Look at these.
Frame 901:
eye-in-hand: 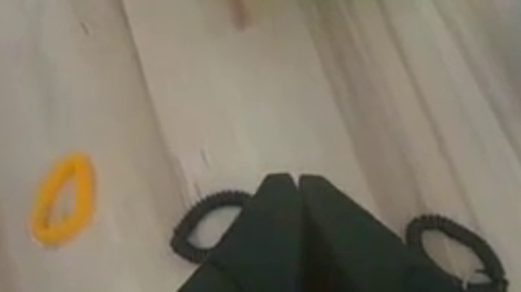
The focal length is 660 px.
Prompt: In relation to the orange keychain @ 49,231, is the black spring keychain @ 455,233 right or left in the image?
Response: Right

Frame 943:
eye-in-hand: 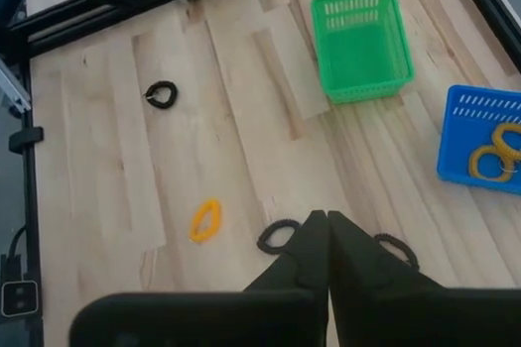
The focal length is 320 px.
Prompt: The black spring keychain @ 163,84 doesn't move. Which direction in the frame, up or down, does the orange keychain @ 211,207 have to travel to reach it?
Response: Up

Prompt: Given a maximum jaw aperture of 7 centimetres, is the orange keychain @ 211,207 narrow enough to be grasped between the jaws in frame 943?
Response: Yes

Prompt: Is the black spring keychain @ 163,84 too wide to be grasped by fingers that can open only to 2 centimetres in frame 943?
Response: Yes

